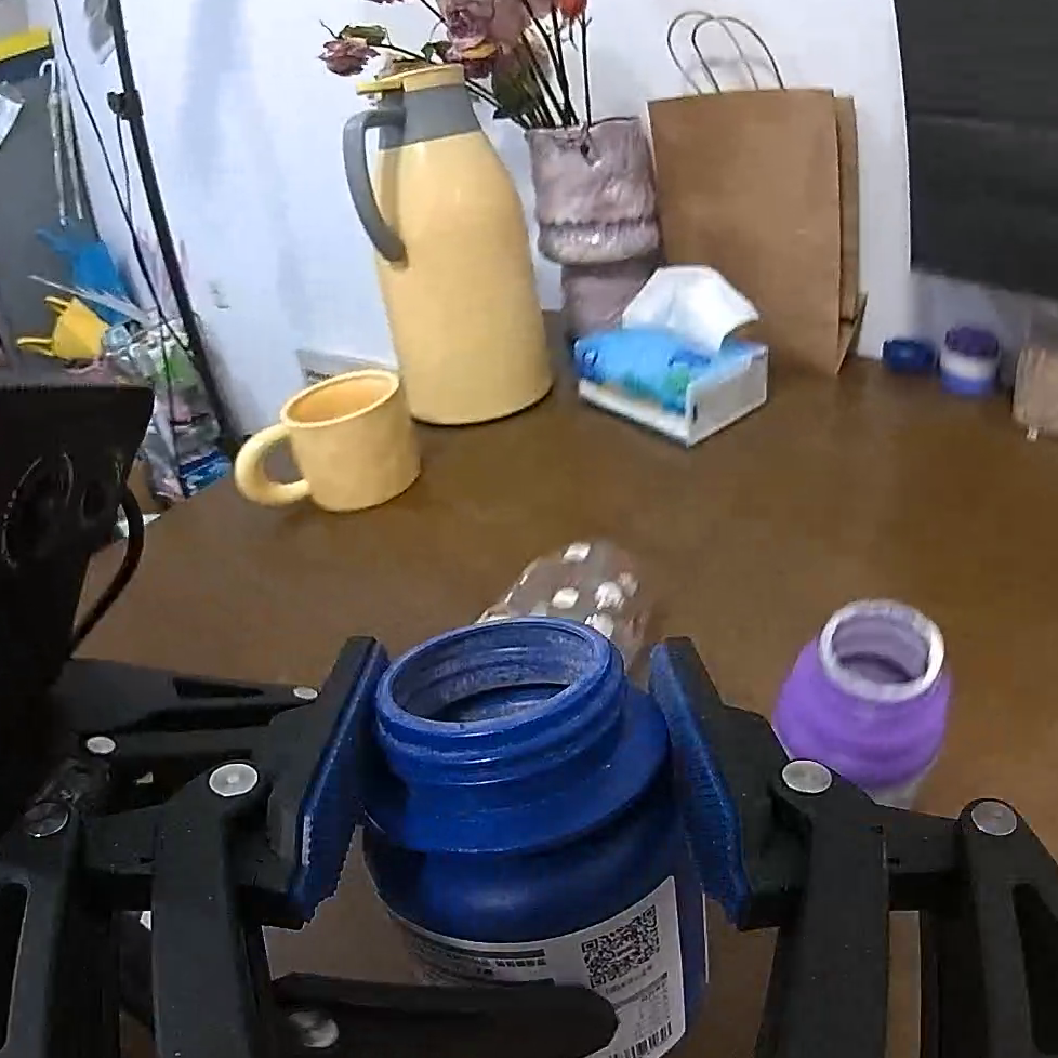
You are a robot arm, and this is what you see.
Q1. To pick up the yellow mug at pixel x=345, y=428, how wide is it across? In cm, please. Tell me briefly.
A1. I'd say 13.9 cm.

